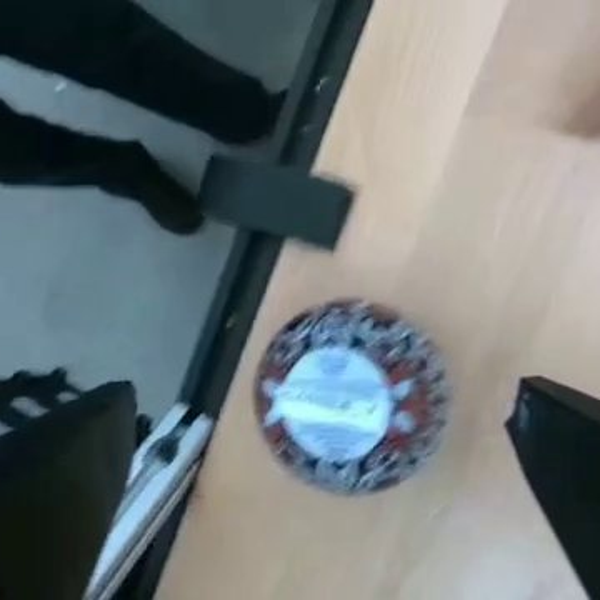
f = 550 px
(1) Let's figure out how wide the small round patterned disc seen at x=354, y=394 is. Reply in plain English.
Solution: Looks like 2.2 inches.
